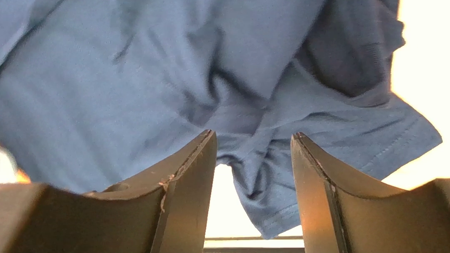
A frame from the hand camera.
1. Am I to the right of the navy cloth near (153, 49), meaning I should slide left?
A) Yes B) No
A
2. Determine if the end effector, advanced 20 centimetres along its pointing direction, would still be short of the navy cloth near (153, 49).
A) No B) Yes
A
